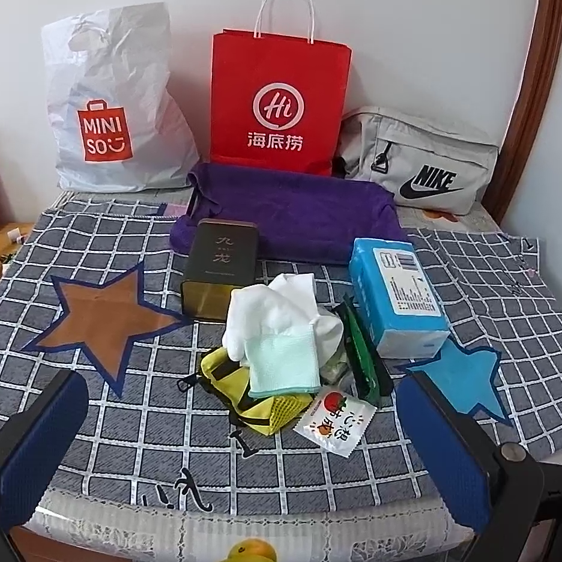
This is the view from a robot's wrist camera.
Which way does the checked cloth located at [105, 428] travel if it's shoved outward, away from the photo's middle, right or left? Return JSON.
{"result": "left"}
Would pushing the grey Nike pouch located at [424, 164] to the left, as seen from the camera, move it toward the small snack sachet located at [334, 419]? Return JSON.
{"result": "yes"}
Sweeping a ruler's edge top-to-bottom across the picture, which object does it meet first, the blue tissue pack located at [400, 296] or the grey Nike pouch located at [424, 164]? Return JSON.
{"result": "the grey Nike pouch"}
